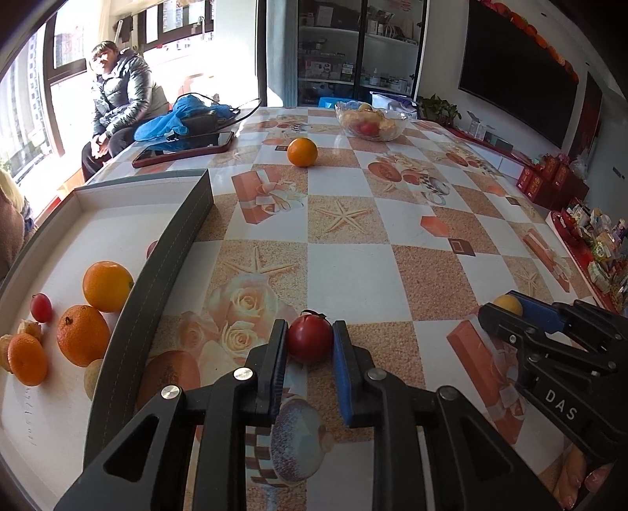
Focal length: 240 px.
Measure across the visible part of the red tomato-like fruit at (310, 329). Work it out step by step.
True span ≈ 2.6 cm
Edge pixels: (306, 364), (313, 310)
Span in the image = √((313 − 306)² + (364 − 310)²) = 54 px
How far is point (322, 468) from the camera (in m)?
0.081
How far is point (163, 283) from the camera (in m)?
0.128
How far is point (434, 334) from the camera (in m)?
0.129
